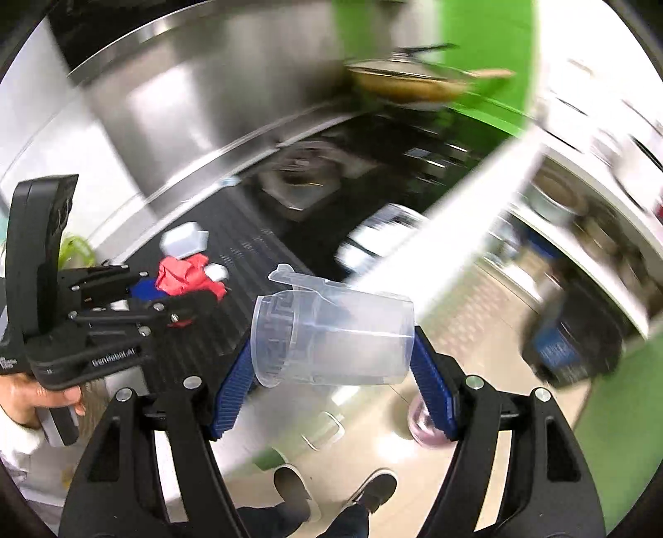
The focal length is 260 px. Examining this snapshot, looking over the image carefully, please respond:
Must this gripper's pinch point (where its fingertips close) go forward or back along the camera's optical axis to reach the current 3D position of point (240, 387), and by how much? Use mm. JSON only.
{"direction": "back", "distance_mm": 44}

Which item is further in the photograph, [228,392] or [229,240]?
[229,240]

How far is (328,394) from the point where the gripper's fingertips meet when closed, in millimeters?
162

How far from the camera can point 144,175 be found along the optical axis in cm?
42.7

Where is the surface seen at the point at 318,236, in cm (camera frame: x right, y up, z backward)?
(-2.0, 4.8, -38.5)

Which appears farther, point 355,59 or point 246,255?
point 355,59

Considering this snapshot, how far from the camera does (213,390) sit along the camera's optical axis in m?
0.070

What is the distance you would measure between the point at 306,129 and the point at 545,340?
44.69 inches

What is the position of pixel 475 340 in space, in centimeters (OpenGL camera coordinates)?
(64.2, -32.3, -97.8)

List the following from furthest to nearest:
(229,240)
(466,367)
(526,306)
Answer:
1. (526,306)
2. (466,367)
3. (229,240)

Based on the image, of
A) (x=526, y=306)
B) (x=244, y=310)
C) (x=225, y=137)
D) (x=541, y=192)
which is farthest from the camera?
(x=526, y=306)

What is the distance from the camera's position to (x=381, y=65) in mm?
502

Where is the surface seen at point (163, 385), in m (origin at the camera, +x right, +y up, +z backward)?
(-0.235, -0.164, -0.274)

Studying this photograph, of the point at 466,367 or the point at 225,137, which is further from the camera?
the point at 466,367

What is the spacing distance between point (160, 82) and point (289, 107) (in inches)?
13.37

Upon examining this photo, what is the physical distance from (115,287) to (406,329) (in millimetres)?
202

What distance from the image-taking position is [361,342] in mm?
101

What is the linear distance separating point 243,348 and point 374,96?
26.62 inches

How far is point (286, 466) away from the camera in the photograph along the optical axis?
77.3 centimetres

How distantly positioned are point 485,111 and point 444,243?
2.262 ft

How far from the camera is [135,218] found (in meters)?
0.456

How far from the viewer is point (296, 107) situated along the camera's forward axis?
0.575 metres

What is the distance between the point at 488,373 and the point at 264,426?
1.023m

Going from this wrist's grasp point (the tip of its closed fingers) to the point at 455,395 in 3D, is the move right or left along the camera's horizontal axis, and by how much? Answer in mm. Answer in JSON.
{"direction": "right", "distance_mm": 38}

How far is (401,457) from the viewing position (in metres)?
0.754

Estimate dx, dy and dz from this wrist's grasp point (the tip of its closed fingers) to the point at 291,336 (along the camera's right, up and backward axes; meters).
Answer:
(-0.017, 0.009, 0.030)

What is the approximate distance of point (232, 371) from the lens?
0.081 m
